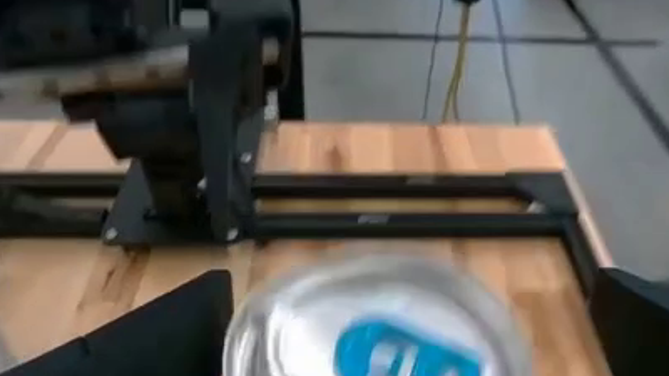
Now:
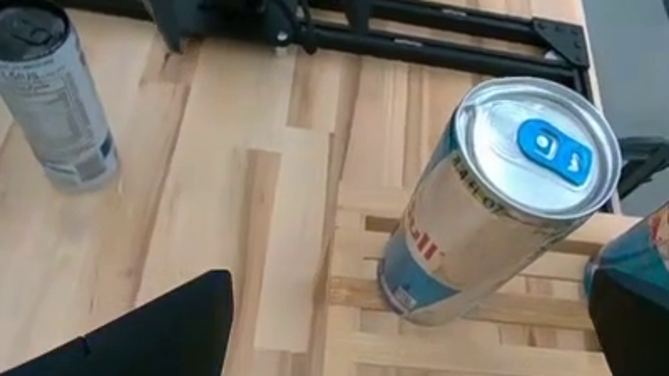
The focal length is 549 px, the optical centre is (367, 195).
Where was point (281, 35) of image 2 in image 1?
[232, 233]
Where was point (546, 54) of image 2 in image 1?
[528, 206]
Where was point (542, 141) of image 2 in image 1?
[381, 358]
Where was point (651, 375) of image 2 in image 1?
on the gripper
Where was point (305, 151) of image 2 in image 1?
hidden
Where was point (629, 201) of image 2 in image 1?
out of view
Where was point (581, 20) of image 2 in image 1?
[560, 167]
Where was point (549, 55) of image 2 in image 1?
[532, 207]
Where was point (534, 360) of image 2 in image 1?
out of view
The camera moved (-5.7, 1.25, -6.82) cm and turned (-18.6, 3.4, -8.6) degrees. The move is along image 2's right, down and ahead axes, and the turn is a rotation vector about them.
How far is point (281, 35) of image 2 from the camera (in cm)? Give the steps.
In image 1: (232, 233)
Lens distortion: small
With the camera's turn undone = (232, 233) rotated by (18.6, -3.4, 8.6) degrees = (200, 26)
Shift in x = 200 - 281 = -81 px
Pixels from centre = 200 - 367 = -167 px
Depth = (focal length * move right - pixels from centre * move ahead) / shift = (549 * (-5.7) - (-167) * (-6.82)) / (-81) = (-3129.3 - 1138.94) / (-81) = -4268.24 / (-81) = 52.7 cm
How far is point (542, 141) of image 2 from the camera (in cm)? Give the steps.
In image 1: (381, 358)
Lens distortion: small
With the camera's turn undone = (381, 358) rotated by (18.6, -3.4, 8.6) degrees = (338, 174)
Shift in x = 338 - 542 = -204 px
Pixels from centre = 338 - 367 = -29 px
Depth = (focal length * move right - pixels from centre * move ahead) / shift = (549 * (-5.7) - (-29) * (-6.82)) / (-204) = (-3129.3 - 197.78) / (-204) = -3327.08 / (-204) = 16.3 cm
